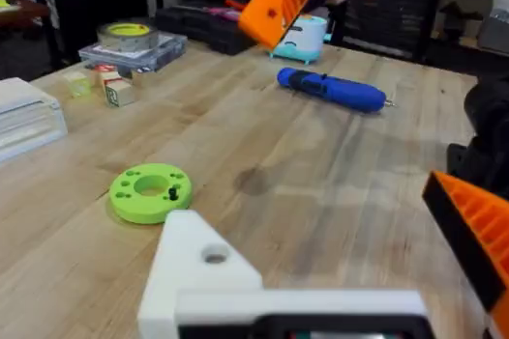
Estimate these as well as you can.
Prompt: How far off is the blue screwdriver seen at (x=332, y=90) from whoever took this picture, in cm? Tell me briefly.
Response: Maybe 63.7 centimeters.

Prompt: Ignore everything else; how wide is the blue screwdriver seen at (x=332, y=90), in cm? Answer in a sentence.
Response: I'd put it at 4.3 centimeters.

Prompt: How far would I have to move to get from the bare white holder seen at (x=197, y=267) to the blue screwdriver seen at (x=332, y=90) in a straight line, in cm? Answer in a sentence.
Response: I get 55.8 centimeters.

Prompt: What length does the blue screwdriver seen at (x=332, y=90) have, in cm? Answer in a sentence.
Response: I'd say 20.6 centimeters.

